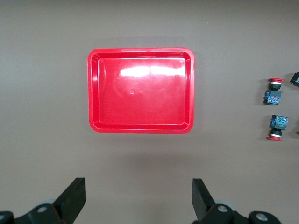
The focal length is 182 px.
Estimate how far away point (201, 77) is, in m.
0.57
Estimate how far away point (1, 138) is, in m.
0.64
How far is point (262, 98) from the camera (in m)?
0.57
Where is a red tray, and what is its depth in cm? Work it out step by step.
Location: (140, 52)
Edges: (88, 90), (194, 90)
Size in the image = 194 - 88 = 106 px
True size ≈ 33.1 cm
Distance from the camera = focal length × true size / size in the image = 182 × 33.1 / 106 = 56.8 cm
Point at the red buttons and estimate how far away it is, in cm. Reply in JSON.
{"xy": [273, 91], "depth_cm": 54.4}
